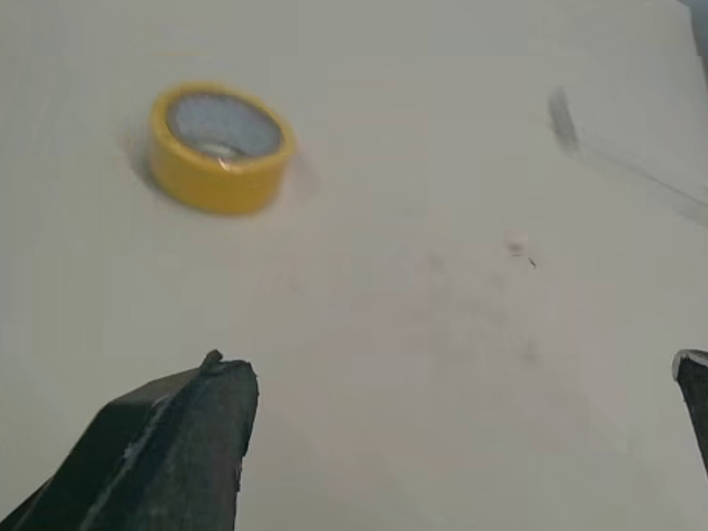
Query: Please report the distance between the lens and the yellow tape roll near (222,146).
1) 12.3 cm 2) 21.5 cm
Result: 2
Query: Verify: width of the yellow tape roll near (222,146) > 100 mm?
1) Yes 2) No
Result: 2
